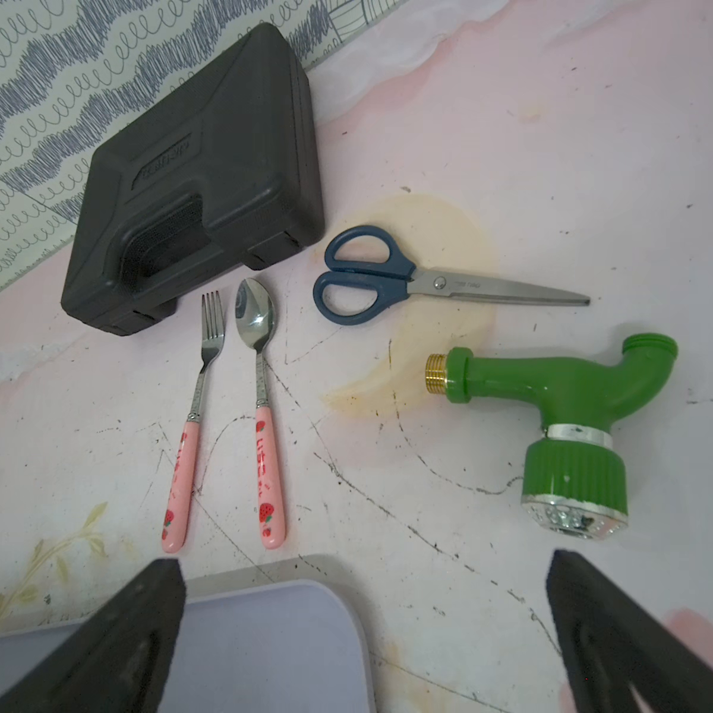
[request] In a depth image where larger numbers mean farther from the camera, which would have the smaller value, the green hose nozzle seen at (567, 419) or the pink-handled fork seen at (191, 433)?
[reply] The green hose nozzle.
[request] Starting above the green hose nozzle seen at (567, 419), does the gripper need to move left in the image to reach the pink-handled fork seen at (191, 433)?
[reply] Yes.
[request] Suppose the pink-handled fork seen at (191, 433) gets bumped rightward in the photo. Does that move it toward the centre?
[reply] Yes.
